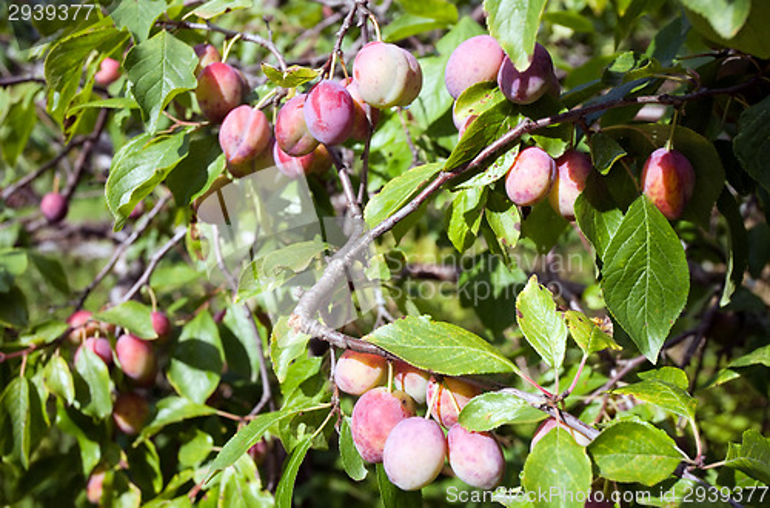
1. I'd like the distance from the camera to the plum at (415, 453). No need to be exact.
50 cm, roughly.
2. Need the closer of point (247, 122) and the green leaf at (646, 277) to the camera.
The green leaf at (646, 277) is closest.
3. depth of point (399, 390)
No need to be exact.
Around 55 cm.
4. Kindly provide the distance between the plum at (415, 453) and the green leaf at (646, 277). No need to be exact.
Best guess: 16 cm.
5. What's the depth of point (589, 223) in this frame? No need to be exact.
I'd say 54 cm.
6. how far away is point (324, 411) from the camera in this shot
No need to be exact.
About 59 cm from the camera.
